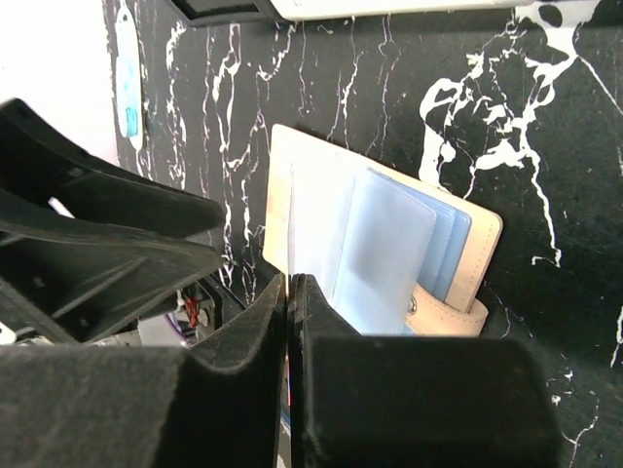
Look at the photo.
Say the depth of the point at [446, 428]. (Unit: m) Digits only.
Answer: 0.029
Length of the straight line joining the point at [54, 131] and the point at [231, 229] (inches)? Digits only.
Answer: 6.7
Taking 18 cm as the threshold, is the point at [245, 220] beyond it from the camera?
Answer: yes
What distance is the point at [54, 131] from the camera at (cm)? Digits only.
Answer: 20.0
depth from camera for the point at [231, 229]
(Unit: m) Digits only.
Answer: 0.349
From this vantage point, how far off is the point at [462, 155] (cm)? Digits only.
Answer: 16.4
